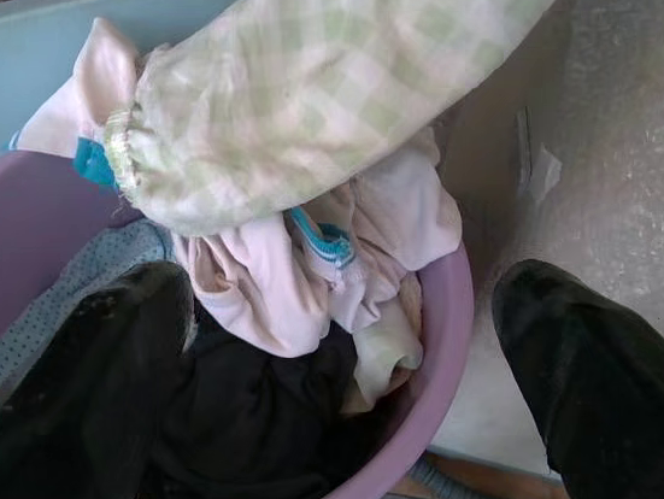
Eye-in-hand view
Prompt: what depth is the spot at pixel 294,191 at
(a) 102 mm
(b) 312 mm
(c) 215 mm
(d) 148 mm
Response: c

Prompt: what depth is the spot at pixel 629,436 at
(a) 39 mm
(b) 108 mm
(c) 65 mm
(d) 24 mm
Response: c

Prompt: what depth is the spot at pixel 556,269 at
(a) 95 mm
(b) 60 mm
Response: a

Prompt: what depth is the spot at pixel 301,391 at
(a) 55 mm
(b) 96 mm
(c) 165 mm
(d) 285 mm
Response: d

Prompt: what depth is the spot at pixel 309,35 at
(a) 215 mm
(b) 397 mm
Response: a

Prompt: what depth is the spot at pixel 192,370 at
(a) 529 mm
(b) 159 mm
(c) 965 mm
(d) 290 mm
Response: d

